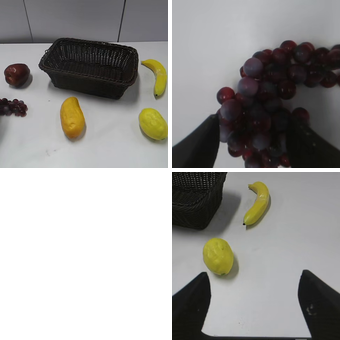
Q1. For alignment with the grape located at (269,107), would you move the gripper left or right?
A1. right

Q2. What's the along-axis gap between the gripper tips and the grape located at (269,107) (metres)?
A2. 0.032 m

